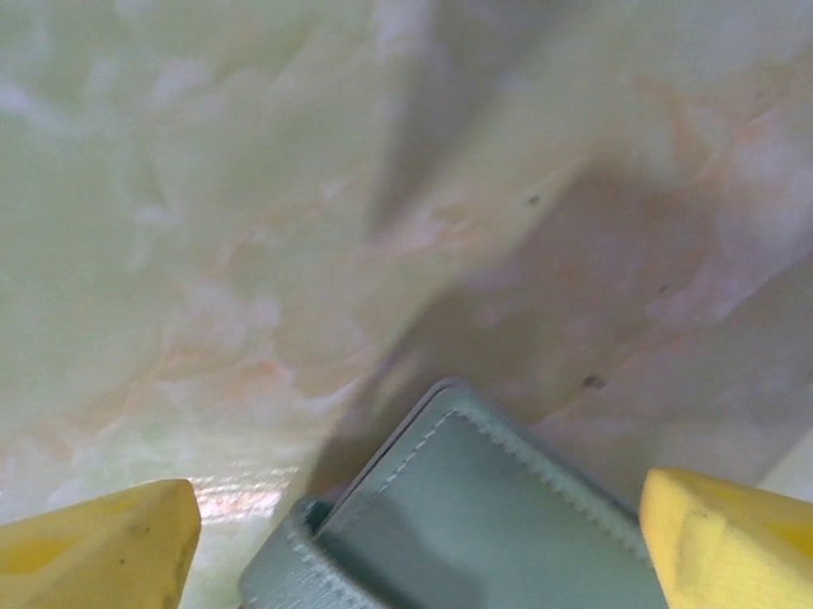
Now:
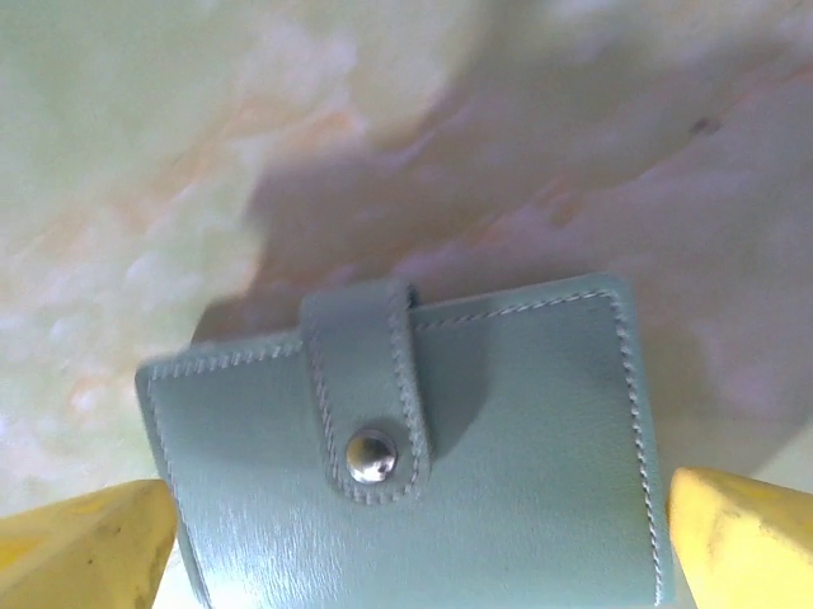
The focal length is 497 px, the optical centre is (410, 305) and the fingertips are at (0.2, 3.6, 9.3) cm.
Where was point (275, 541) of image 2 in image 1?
out of view
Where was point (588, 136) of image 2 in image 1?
[496, 387]
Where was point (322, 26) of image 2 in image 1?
[247, 288]
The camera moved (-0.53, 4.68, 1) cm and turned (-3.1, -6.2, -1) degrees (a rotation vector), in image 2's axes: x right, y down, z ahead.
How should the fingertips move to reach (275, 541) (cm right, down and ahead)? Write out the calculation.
Same point in image 1: out of view, so can't triangulate
Estimated depth ≈ 10.6 cm
Right of the camera = (x - centre x) * depth / focal length = (275 - 410) * 10.6 / 497 = -2.9 cm
Down from the camera = (y - centre y) * depth / focal length = (541 - 305) * 10.6 / 497 = 5.0 cm
From the fingertips = (right, down, depth) - fingertips = (-2.9, 5.0, 10.6) - (0.2, 3.6, 9.3) = (-3.1, 1.4, 1.3) cm
Would the fingertips close on that exact spot? maybe
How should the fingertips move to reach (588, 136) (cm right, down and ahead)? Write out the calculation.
Same point in image 1: (496, 387)
Lens distortion: small
Corrected for the turn = (496, 387) rotated by (3.1, 6.2, 1) degrees = (551, 363)
Parallax in y = 363 - 136 = 227 px
Pixels from centre = 363 - 305 = 58 px
Depth = (focal length * move down - pixels from centre * move ahead) / parallax = (497 * 4.68 - 58 * 1) / 227 = (2325.96 - 58) / 227 = 2267.96 / 227 = 10.0 cm
Right of the camera = (x - centre x) * depth / focal length = (588 - 410) * 10.0 / 497 = 3.6 cm
Down from the camera = (y - centre y) * depth / focal length = (136 - 305) * 10.0 / 497 = -3.4 cm
From the fingertips = (right, down, depth) - fingertips = (3.6, -3.4, 10.0) - (0.2, 3.6, 9.3) = (3.4, -7.0, 0.7) cm
Would the fingertips close on that exact spot? no
